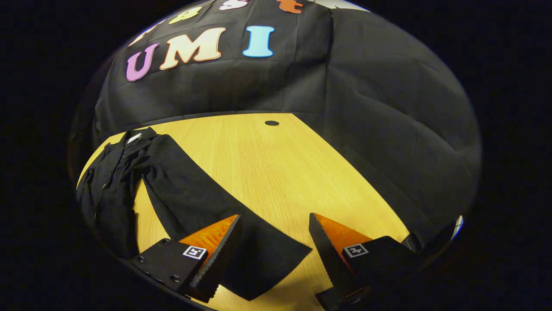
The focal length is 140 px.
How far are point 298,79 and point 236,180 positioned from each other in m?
0.794

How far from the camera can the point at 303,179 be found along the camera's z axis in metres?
0.262

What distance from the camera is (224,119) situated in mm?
514

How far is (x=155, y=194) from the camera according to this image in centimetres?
19.0

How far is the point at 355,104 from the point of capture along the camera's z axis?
0.620m

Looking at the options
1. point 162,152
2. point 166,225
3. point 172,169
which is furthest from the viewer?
point 162,152

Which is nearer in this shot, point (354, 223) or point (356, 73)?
point (354, 223)

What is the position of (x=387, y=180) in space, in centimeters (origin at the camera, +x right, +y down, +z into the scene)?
(59.7, 6.7, 56.8)

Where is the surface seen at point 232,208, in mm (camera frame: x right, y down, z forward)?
(-60, 66, 197)

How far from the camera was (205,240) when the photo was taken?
0.089 m

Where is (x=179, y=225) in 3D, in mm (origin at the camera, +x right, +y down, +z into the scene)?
(-138, 94, 157)

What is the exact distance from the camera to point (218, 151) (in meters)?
0.318

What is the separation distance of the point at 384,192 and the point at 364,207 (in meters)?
0.585

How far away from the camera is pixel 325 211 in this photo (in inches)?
8.00

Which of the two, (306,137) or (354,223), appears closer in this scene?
(354,223)

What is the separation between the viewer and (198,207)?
19.1 centimetres

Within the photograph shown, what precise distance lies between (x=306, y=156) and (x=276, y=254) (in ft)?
0.826

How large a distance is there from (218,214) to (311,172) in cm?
19.7

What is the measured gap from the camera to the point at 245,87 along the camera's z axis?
651 mm

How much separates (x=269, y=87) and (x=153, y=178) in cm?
75.4

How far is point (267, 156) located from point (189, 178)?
0.175 metres

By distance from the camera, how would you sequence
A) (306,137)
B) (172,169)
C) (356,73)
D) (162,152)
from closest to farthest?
(172,169) < (162,152) < (306,137) < (356,73)

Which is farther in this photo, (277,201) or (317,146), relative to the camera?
(317,146)
